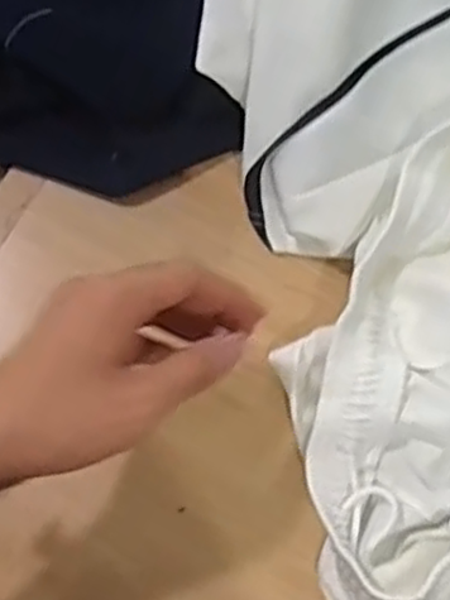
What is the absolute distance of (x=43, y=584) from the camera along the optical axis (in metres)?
0.529

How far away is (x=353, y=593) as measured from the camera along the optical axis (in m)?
0.505

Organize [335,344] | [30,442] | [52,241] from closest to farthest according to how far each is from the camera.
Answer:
[30,442] < [335,344] < [52,241]

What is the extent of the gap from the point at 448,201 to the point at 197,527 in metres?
0.254

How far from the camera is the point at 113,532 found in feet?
1.772

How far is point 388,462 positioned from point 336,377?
6.4 centimetres

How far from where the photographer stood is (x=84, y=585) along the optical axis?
0.532 m

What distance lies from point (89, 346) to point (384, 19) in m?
0.289

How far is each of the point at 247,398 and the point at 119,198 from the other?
0.160 meters

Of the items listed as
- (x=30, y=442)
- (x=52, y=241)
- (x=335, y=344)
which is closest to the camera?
(x=30, y=442)

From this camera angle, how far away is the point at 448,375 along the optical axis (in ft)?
1.746

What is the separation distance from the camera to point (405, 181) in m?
0.537

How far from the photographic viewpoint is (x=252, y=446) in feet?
1.817

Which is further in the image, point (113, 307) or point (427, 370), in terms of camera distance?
point (427, 370)

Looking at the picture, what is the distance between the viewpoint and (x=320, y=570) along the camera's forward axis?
533mm

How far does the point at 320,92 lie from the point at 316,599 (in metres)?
0.307

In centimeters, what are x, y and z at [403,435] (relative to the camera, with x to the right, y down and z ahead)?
(10.8, 8.2, 53.7)

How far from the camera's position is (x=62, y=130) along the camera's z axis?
57.7cm

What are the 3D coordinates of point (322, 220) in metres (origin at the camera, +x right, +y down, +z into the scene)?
(0.061, -0.050, 0.552)

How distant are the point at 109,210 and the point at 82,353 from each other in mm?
232

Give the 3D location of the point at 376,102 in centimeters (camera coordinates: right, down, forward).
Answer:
(9.3, -12.2, 54.8)
